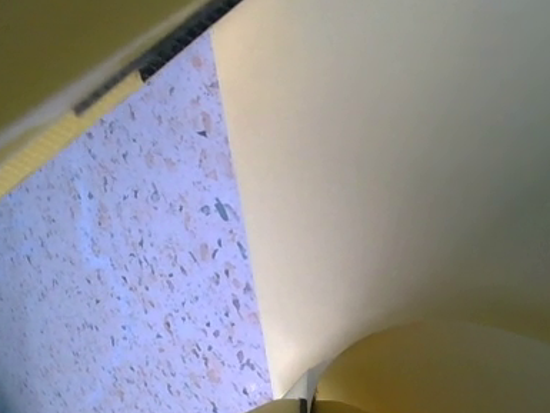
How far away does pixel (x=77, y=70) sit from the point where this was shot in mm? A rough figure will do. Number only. 34
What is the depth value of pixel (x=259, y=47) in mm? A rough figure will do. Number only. 94
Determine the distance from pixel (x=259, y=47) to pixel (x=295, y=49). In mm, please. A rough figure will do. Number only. 9
